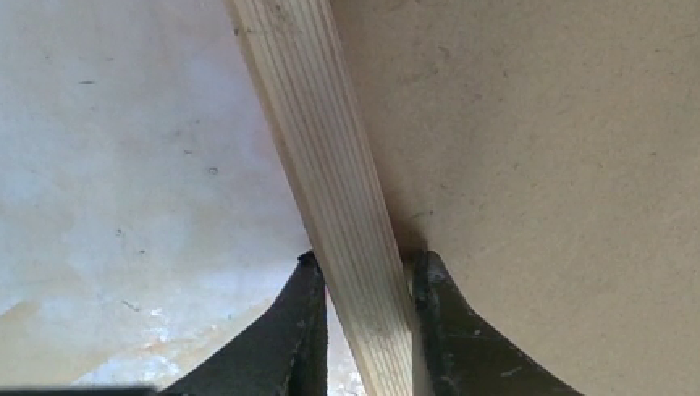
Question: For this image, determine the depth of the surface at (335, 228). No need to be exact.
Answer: About 14 centimeters from the camera.

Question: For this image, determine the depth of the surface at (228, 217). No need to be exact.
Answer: About 15 centimeters from the camera.

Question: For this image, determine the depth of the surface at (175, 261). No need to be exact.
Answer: About 15 centimeters from the camera.

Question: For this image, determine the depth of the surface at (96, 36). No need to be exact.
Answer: About 12 centimeters from the camera.

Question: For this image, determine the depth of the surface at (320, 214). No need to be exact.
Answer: About 14 centimeters from the camera.

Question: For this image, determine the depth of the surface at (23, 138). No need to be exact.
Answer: About 13 centimeters from the camera.

